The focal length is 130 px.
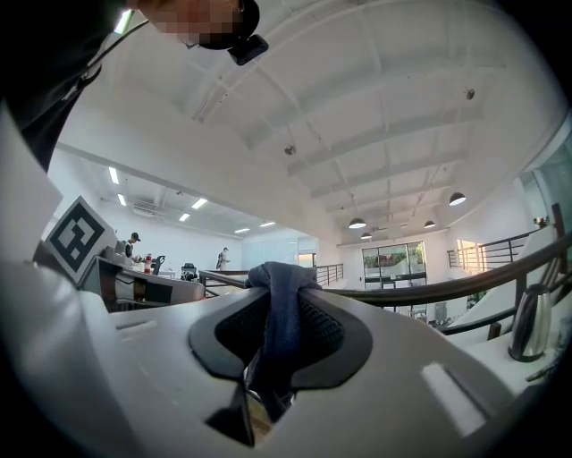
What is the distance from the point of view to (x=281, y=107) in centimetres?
167.8

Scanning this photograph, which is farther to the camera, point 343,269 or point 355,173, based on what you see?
point 343,269

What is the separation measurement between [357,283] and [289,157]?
633.0cm

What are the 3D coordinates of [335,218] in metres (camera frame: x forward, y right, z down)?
(5.979, 2.158, -0.279)

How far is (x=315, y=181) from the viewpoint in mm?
3721

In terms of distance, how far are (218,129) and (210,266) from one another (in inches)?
231.55

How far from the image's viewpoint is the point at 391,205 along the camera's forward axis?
14.570ft

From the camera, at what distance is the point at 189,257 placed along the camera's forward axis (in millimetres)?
5054

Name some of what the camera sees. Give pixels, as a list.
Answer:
- cloth (284, 308)

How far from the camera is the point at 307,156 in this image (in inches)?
111.30

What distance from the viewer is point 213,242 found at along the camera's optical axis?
602.9 cm

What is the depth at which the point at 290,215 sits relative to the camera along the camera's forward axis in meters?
3.330

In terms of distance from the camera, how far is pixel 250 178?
2366mm

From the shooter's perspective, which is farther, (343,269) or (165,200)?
(343,269)

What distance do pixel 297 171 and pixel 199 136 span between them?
2.185m

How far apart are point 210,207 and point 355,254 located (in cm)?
706.8

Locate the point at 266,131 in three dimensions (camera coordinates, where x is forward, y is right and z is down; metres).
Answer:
(2.036, -0.374, -1.597)

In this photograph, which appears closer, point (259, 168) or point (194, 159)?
point (194, 159)
